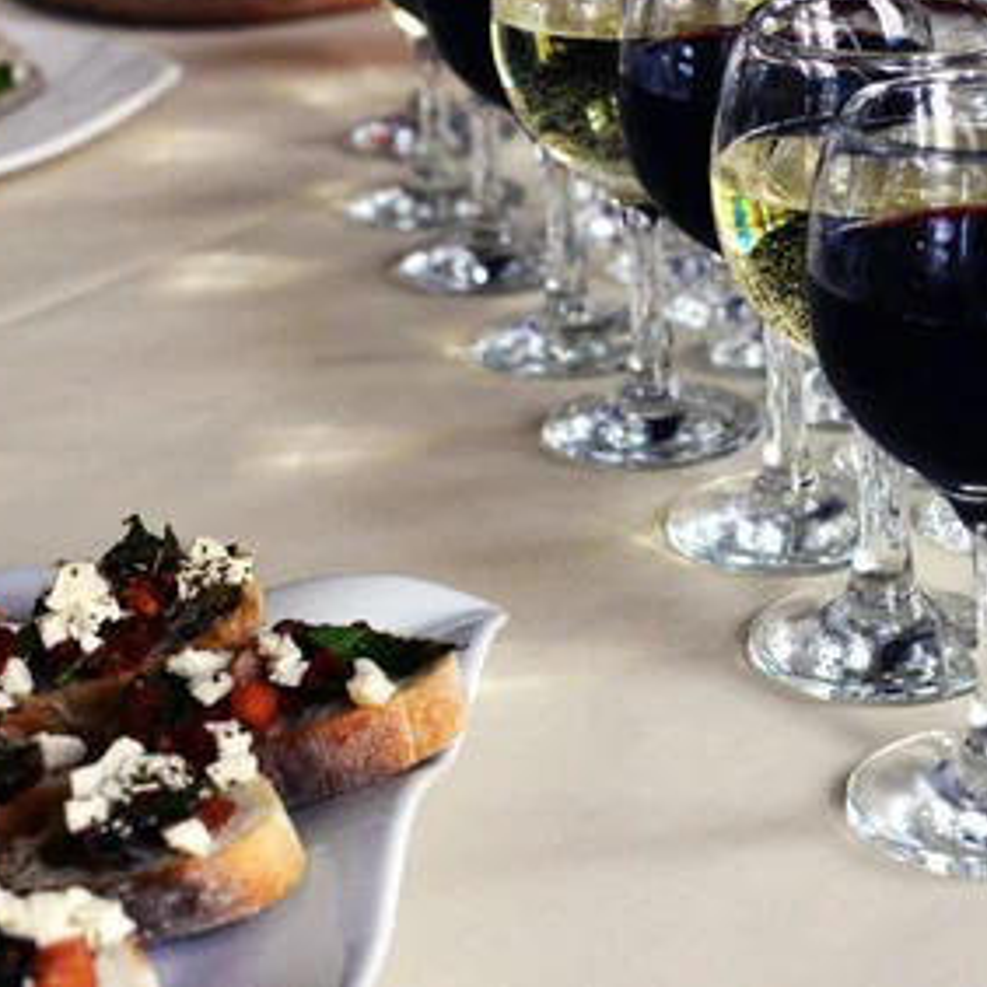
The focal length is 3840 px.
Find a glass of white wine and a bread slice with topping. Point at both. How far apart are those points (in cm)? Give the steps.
Glass of white wine: at (771, 274), depth ≈ 88.7 cm
Bread slice with topping: at (313, 705), depth ≈ 83.6 cm
Difference across the image ≈ 14.0 cm
Depth difference = 88.7 − 83.6 = 5.1 cm
Straight-line distance = √(difference across the image² + depth difference²) = √(14.0² + 5.1²) = 14.9 cm
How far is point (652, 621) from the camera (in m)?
0.945
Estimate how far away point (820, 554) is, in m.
0.972
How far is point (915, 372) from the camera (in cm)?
80.3
